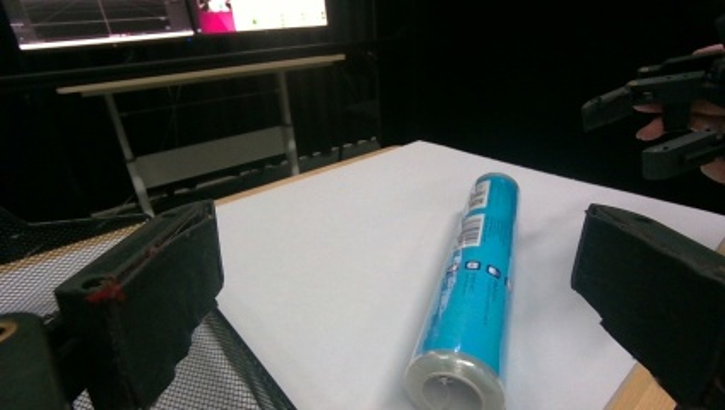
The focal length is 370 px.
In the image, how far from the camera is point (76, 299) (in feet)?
0.175

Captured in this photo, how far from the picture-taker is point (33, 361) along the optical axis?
0.155 feet

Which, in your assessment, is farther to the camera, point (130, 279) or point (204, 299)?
point (204, 299)

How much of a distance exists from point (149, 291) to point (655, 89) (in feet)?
1.235

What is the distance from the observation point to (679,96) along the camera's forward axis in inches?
11.44

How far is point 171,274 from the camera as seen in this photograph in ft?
0.230

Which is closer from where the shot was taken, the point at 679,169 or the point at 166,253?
the point at 166,253

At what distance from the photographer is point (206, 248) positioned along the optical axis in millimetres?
83

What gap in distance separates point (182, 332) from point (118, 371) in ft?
0.054

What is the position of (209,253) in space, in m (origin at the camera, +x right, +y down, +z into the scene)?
(-0.035, 0.011, 0.084)

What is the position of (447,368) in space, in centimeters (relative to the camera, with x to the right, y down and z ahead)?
(4.7, 9.2, 20.8)

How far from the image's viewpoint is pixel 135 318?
0.199 feet

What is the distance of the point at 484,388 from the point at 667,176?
184mm

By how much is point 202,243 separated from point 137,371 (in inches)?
1.10

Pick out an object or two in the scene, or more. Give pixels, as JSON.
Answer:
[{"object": "tube", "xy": [471, 282]}]

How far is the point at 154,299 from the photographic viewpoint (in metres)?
0.065

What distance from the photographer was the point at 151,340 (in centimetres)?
6.4
